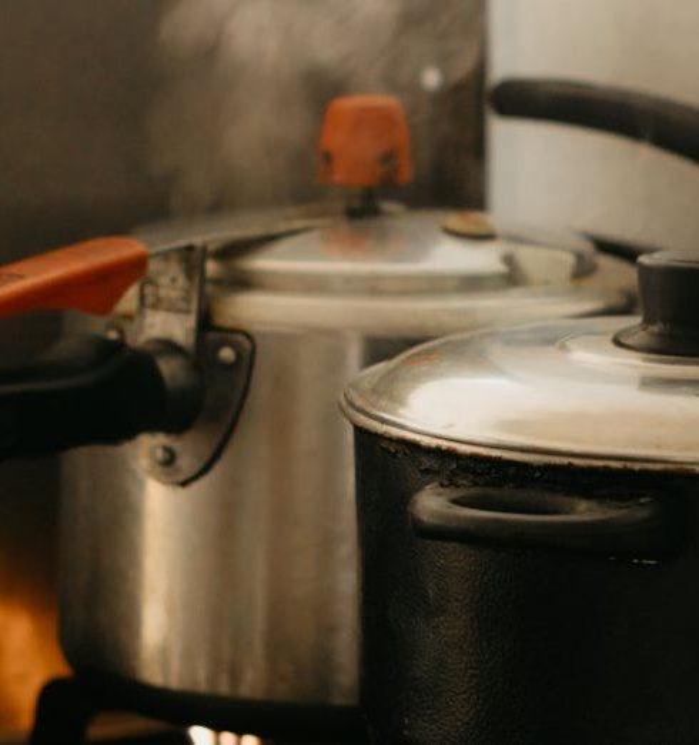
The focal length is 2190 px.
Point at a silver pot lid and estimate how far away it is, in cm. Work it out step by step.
Location: (393, 273)
Endpoints: (136, 234), (632, 281)
Apparent size = √((632 - 136)² + (281 - 234)²) = 498 px
Real size ≈ 19.7 cm
Distance from the camera = focal length · real size / apparent size = 2190 · 19.7 / 498 = 86.6 cm
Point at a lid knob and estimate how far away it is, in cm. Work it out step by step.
Location: (365, 143)
Endpoints: (358, 96), (371, 186)
Apparent size = √((371 - 358)² + (186 - 96)²) = 91 px
Real size ≈ 3.9 cm
Distance from the camera = focal length · real size / apparent size = 2190 · 3.9 / 91 = 93.9 cm
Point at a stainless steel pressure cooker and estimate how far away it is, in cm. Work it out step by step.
Location: (284, 464)
Endpoints: (126, 678), (464, 220)
Apparent size = √((464 - 126)² + (678 - 220)²) = 569 px
Real size ≈ 22.3 cm
Distance from the camera = focal length · real size / apparent size = 2190 · 22.3 / 569 = 85.8 cm
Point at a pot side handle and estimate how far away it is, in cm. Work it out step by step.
Location: (544, 521)
Endpoints: (410, 510), (675, 533)
Apparent size = √((675 - 410)² + (533 - 510)²) = 266 px
Real size ≈ 7.9 cm
Distance from the camera = focal length · real size / apparent size = 2190 · 7.9 / 266 = 65.0 cm
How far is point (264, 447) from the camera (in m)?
0.850
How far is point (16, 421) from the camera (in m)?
0.777
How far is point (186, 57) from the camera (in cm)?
107.6
